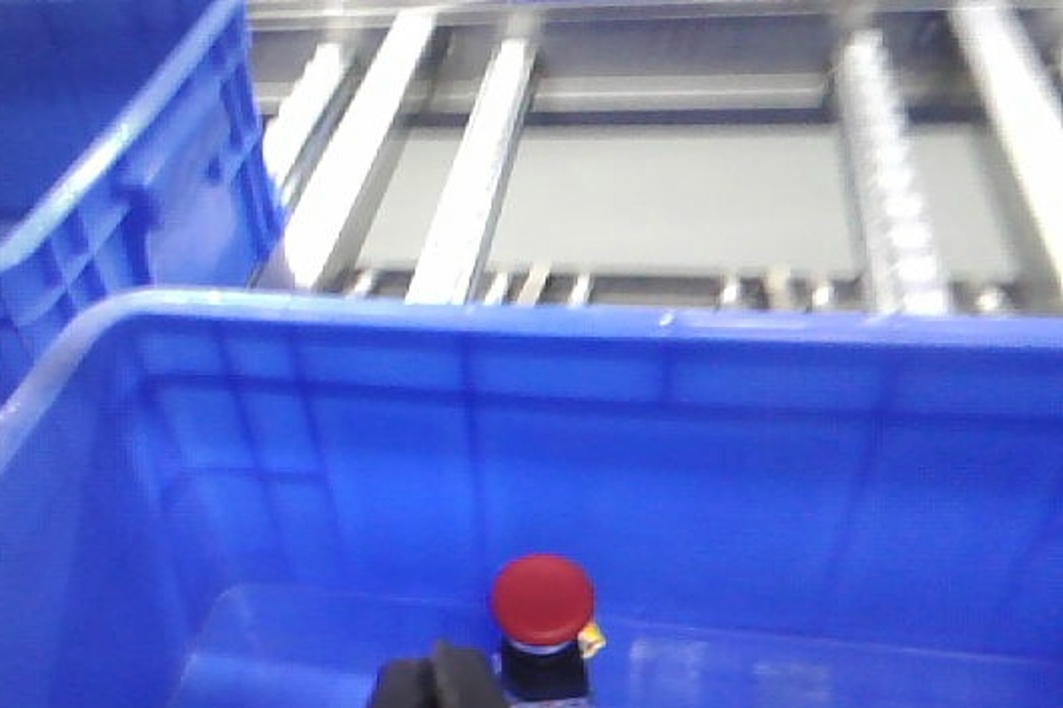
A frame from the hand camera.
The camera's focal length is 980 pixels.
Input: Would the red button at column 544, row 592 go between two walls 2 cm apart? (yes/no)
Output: no
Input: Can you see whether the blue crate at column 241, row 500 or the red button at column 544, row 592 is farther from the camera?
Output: the blue crate
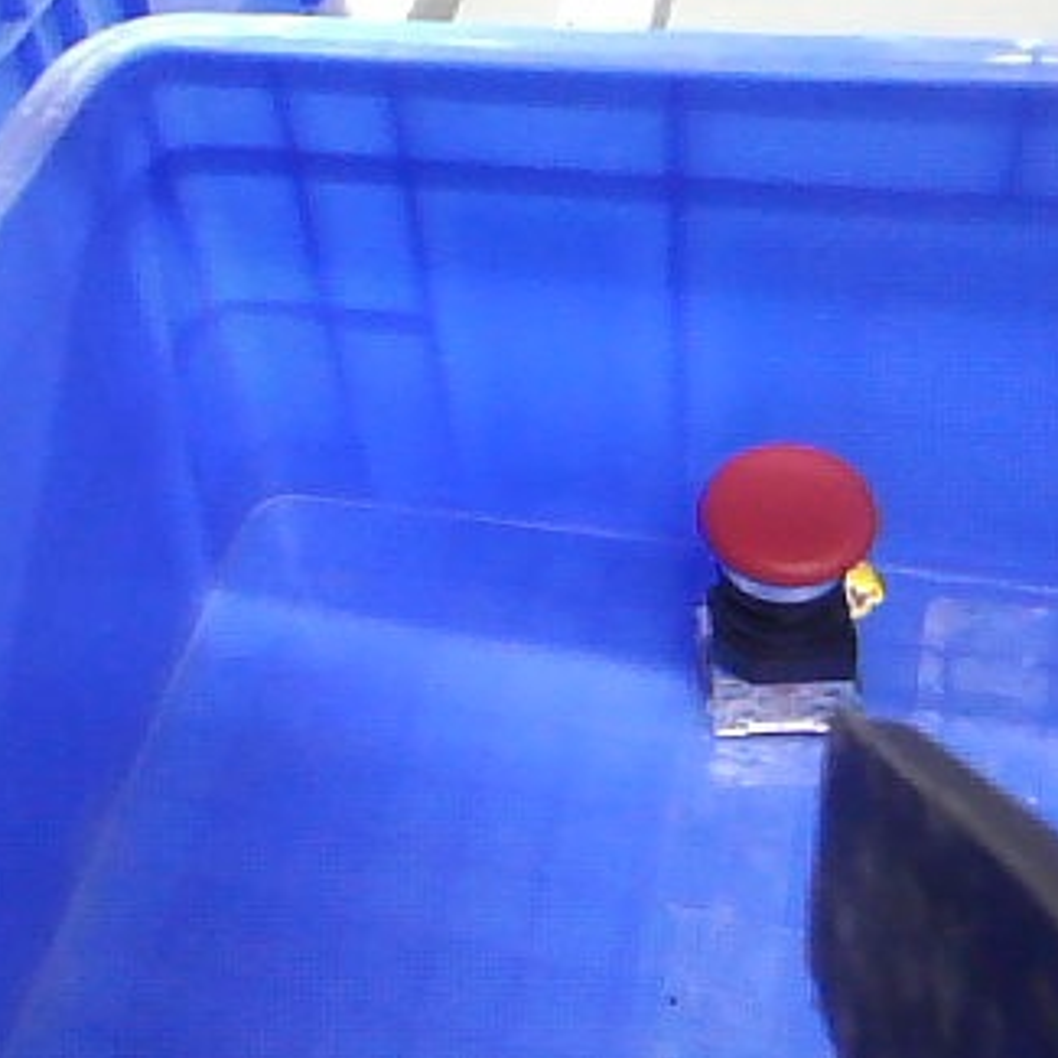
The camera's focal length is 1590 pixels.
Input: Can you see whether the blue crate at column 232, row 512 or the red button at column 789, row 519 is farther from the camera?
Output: the blue crate
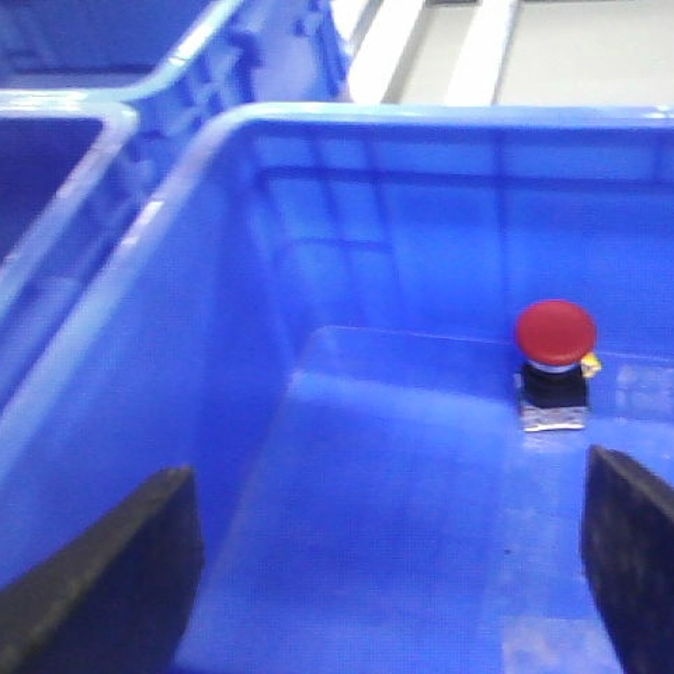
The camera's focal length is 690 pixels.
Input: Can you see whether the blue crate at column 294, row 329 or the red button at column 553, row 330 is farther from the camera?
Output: the blue crate
